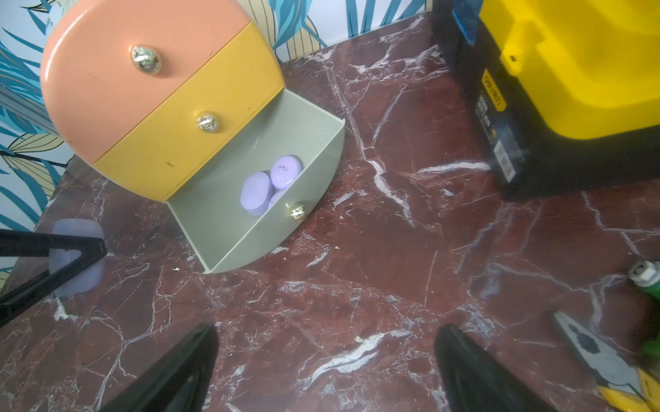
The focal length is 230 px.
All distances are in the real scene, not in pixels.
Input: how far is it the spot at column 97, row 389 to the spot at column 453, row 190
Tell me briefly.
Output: roughly 54.9 centimetres
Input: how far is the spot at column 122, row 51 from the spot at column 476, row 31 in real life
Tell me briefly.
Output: Around 33.1 centimetres.
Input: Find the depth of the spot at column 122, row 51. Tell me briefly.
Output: Roughly 20.3 centimetres.
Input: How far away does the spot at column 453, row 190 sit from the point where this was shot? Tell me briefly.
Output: It's about 29.0 centimetres away.
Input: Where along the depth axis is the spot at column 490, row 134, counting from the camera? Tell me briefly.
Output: I'd say 26.5 centimetres.
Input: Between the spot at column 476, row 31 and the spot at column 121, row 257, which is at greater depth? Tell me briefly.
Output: It would be the spot at column 121, row 257.
